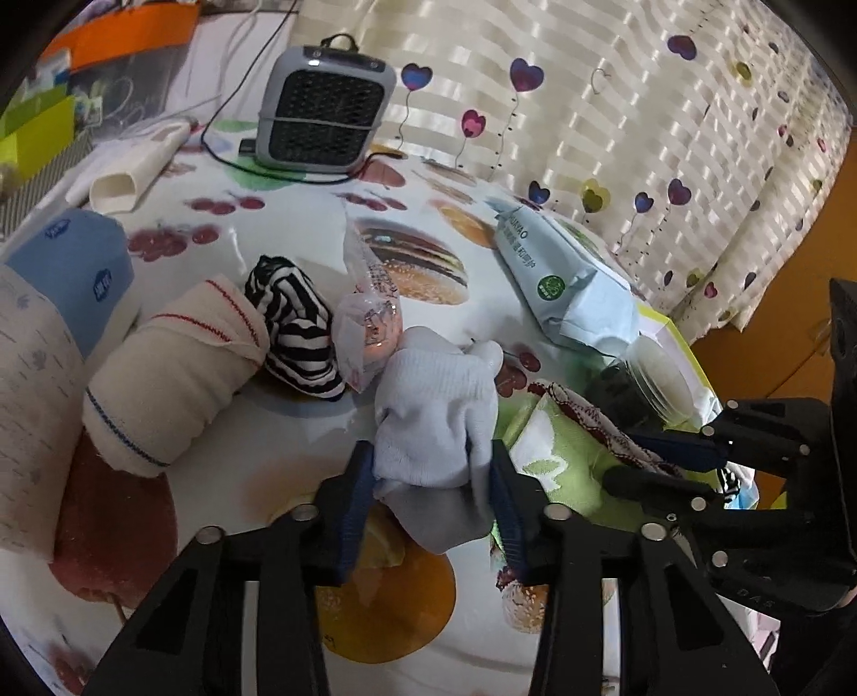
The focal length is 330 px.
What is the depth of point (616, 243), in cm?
59.5
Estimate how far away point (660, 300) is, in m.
0.779
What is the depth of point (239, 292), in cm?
10.5
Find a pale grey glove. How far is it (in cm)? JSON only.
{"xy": [434, 406], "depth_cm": 11.6}
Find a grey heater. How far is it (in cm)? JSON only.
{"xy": [321, 107], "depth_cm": 21.7}
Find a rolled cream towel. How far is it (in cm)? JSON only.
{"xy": [172, 375], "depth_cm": 8.3}
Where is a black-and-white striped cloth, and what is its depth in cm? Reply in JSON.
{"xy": [299, 326], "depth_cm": 13.6}
